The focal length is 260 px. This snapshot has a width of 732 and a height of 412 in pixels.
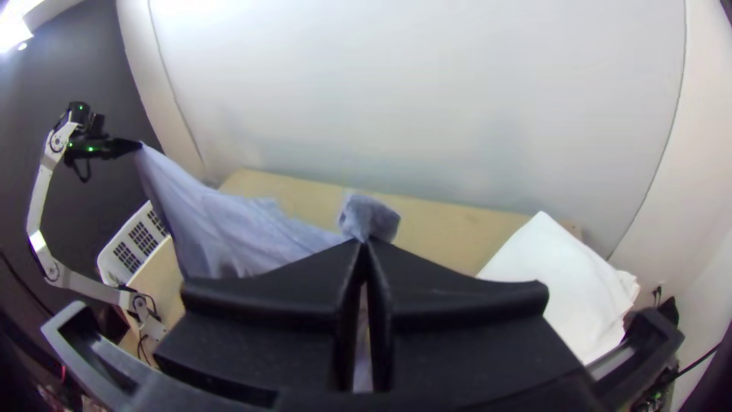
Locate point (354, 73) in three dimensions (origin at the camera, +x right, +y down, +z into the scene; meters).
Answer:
(-0.029, -0.252, 0.619)

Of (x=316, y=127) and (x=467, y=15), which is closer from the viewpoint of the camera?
(x=467, y=15)

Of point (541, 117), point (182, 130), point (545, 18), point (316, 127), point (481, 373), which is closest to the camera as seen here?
point (481, 373)

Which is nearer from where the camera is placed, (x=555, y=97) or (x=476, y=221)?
(x=555, y=97)

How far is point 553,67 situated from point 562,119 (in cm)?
12.6

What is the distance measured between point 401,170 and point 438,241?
244 mm

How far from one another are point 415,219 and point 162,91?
4.493 ft

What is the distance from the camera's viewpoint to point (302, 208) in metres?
0.757

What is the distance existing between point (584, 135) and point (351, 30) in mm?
616

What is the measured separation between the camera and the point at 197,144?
1132mm

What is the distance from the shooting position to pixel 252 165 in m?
1.025

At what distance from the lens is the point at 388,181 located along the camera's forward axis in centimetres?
79.1

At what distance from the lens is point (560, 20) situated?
0.348 metres

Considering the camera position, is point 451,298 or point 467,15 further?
point 467,15

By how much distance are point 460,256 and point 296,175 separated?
645 mm

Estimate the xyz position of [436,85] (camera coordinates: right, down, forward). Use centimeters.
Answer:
(15.9, -20.5, 55.8)

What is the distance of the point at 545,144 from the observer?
524 mm

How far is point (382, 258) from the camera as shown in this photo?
7.4 cm

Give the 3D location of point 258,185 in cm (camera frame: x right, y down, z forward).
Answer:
(-39.4, 3.7, 89.6)

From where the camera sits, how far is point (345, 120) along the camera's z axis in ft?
2.346

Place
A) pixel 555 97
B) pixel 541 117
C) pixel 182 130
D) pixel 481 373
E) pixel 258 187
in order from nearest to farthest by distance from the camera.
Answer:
1. pixel 481 373
2. pixel 555 97
3. pixel 541 117
4. pixel 258 187
5. pixel 182 130

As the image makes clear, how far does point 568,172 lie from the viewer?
0.531 meters

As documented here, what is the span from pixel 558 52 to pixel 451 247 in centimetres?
49.8
